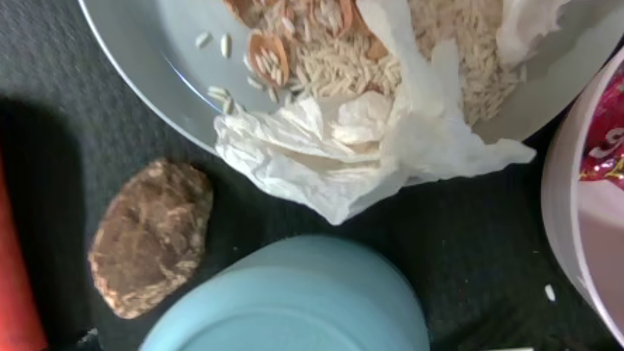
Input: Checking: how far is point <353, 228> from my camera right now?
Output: 0.16 m
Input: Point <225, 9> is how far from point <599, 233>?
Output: 0.15 m
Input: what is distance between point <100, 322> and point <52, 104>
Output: 0.08 m
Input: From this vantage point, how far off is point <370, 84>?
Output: 0.16 m
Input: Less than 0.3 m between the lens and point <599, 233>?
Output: Yep
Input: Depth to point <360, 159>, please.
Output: 0.13 m
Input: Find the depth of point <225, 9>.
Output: 0.16 m
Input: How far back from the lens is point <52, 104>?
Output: 0.17 m
